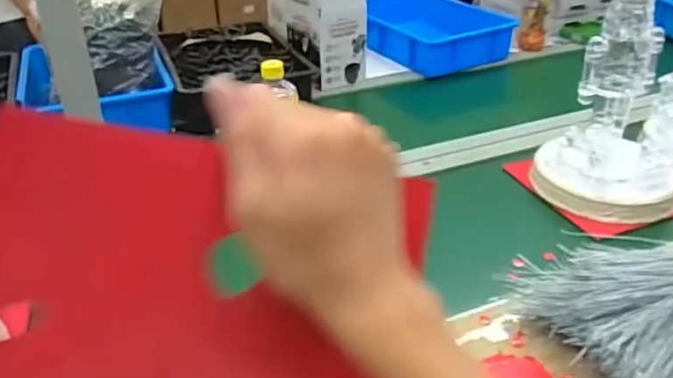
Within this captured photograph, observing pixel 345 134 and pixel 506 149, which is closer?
pixel 345 134

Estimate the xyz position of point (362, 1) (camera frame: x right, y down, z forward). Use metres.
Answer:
(0.053, -0.393, 1.232)

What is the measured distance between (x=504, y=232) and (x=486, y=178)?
0.10 meters

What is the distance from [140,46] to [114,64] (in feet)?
0.23

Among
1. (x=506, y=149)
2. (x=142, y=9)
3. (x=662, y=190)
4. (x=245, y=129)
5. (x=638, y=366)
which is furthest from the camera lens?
(x=142, y=9)

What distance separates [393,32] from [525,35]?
34.8cm

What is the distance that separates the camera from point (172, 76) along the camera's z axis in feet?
3.88

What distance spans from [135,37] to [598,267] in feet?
2.92

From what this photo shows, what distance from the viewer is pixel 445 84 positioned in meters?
1.44

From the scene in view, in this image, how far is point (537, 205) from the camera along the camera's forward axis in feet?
3.23

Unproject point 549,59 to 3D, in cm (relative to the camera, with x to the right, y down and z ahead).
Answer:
(50.0, -30.5, 139.3)

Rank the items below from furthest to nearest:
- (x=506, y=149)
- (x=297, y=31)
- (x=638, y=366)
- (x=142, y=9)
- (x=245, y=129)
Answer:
(x=297, y=31), (x=142, y=9), (x=506, y=149), (x=638, y=366), (x=245, y=129)

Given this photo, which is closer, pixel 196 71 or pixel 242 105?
pixel 242 105

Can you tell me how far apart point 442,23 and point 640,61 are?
2.575ft

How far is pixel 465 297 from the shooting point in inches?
41.95

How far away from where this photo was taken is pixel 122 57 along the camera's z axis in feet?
3.60

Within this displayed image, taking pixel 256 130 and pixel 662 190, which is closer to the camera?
pixel 256 130

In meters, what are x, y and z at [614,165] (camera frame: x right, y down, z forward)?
(0.397, -0.034, 0.856)

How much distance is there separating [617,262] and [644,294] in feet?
0.15

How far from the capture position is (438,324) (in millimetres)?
267

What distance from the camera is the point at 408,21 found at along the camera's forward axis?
163.3 cm

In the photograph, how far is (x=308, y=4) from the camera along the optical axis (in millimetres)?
1258

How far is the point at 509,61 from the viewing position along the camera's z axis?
1409 mm
